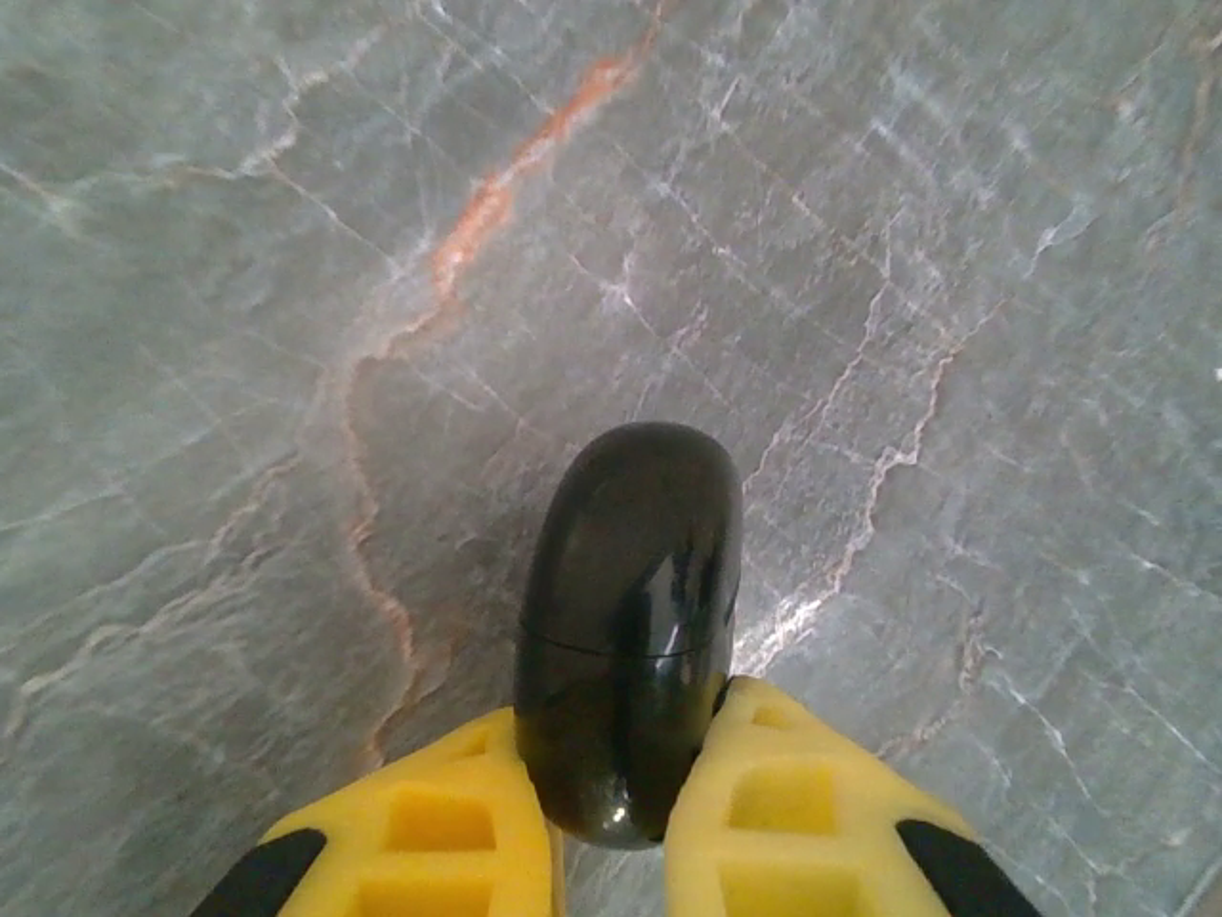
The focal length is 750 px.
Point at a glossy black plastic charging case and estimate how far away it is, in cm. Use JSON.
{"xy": [625, 631], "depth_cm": 6.9}
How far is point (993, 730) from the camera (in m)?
0.137
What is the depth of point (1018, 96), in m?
0.159
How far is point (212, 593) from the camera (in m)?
0.099
